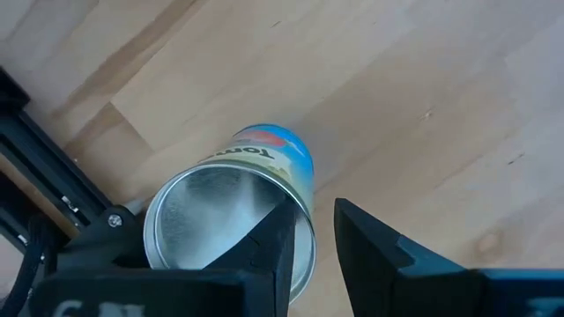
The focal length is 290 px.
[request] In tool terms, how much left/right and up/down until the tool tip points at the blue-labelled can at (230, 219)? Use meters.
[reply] 0.036 to the left, then 0.017 down
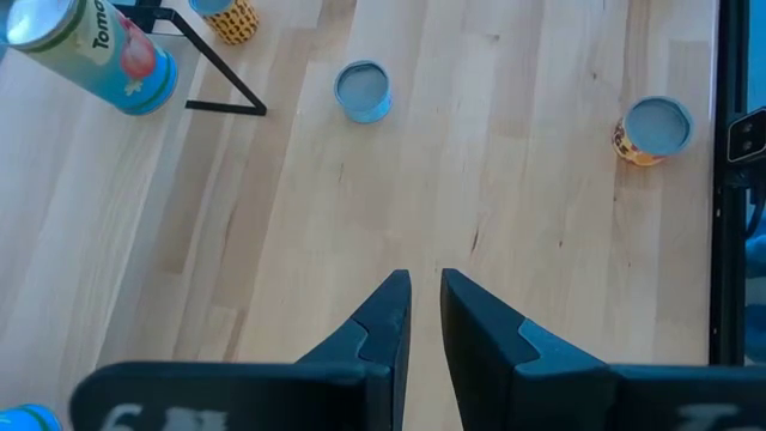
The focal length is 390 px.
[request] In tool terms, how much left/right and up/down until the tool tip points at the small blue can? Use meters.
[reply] 0.038 to the left, then 0.040 up
